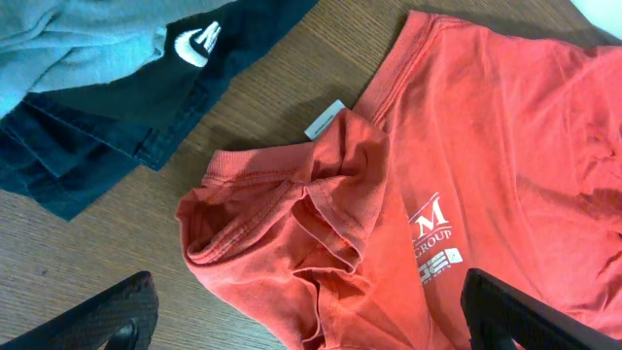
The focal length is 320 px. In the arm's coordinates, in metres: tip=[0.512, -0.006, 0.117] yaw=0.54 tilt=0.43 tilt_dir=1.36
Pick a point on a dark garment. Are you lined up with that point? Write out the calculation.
Dark garment: at (72, 150)
Going straight down, the gripper lands at: (259, 207)
Offset right in the picture ≈ -0.093 m
Offset up in the picture ≈ 0.036 m
Picture right, in the arm's axes = (cos(yaw), sin(yaw)) = (cos(0.54), sin(0.54)) = (0.858, 0.514)
Picture up, in the arm's axes = (-sin(yaw), cos(yaw)) = (-0.514, 0.858)
Move = offset right × picture right + offset up × picture up = -0.093 × (0.858, 0.514) + 0.036 × (-0.514, 0.858) = (-0.098, -0.017) m
Target = tip + move = (0.512, -0.006) + (-0.098, -0.017) = (0.414, -0.023) m
Distance to move = √((-0.098)² + (-0.017)²) = 0.099 m
Lined up (within 0.02 m)? 0.099 ≥ 0.02, so no
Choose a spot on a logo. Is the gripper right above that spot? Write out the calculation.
Logo: at (206, 39)
Going straight down, the gripper lands at: (259, 207)
Offset right in the picture ≈ -0.027 m
Offset up in the picture ≈ 0.090 m
Picture right, in the arm's axes = (cos(yaw), sin(yaw)) = (cos(0.54), sin(0.54)) = (0.858, 0.514)
Picture up, in the arm's axes = (-sin(yaw), cos(yaw)) = (-0.514, 0.858)
Move = offset right × picture right + offset up × picture up = -0.027 × (0.858, 0.514) + 0.090 × (-0.514, 0.858) = (-0.069, 0.063) m
Target = tip + move = (0.512, -0.006) + (-0.069, 0.063) = (0.443, 0.057) m
Distance to move = √((-0.069)² + 0.063²) = 0.093 m
Lined up (within 0.02 m)? 0.093 ≥ 0.02, so no
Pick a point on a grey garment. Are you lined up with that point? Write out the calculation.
Grey garment: at (76, 43)
Going straight down, the gripper lands at: (259, 207)
Offset right in the picture ≈ -0.073 m
Offset up in the picture ≈ 0.077 m
Picture right, in the arm's axes = (cos(yaw), sin(yaw)) = (cos(0.54), sin(0.54)) = (0.858, 0.514)
Picture up, in the arm's axes = (-sin(yaw), cos(yaw)) = (-0.514, 0.858)
Move = offset right × picture right + offset up × picture up = -0.073 × (0.858, 0.514) + 0.077 × (-0.514, 0.858) = (-0.102, 0.029) m
Target = tip + move = (0.512, -0.006) + (-0.102, 0.029) = (0.410, 0.023) m
Distance to move = √((-0.102)² + 0.029²) = 0.106 m
Lined up (within 0.02 m)? 0.106 ≥ 0.02, so no
